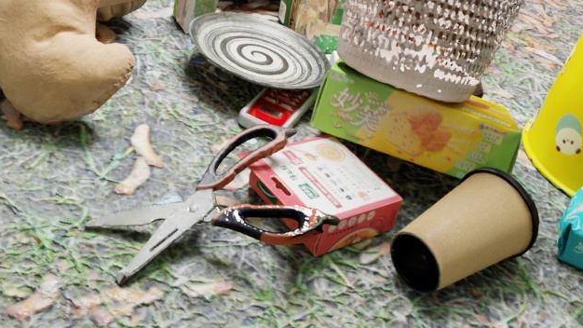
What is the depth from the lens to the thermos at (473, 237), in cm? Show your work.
Edge pixels: (406, 285), (524, 188)
Actual size parallel to the image plane ≈ 14.4 cm
Apparent size = √((524 - 406)² + (285 - 188)²) = 153 px
Focal length ≈ 850 px
Distance from the camera = focal length · actual size / apparent size = 850 · 14.4 / 153 = 80.0 cm
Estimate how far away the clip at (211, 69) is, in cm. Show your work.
Edge pixels: (192, 54), (231, 80)
Actual size parallel to the image plane ≈ 5.7 cm
Apparent size = √((231 - 192)² + (80 - 54)²) = 47 px
Distance from the camera = focal length · actual size / apparent size = 850 · 5.7 / 47 = 103.1 cm
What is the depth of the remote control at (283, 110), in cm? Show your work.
Edge pixels: (238, 122), (318, 90)
Actual size parallel to the image plane ≈ 9.9 cm
Apparent size = √((318 - 238)² + (122 - 90)²) = 86 px
Distance from the camera = focal length · actual size / apparent size = 850 · 9.9 / 86 = 97.8 cm
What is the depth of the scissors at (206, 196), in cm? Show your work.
Edge pixels: (86, 227), (280, 127)
Actual size parallel to the image plane ≈ 19.4 cm
Apparent size = √((280 - 86)² + (227 - 127)²) = 218 px
Distance from the camera = focal length · actual size / apparent size = 850 · 19.4 / 218 = 75.6 cm
